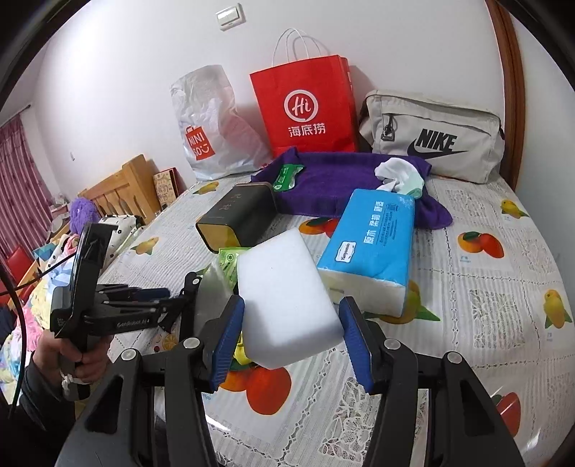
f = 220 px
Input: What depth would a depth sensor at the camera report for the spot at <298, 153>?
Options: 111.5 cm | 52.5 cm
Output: 52.5 cm
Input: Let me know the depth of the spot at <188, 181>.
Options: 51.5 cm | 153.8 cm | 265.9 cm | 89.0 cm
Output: 89.0 cm
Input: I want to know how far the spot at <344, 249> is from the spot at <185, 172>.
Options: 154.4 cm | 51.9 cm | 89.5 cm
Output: 89.5 cm
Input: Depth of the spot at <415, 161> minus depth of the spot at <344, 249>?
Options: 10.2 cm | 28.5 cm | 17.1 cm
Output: 17.1 cm
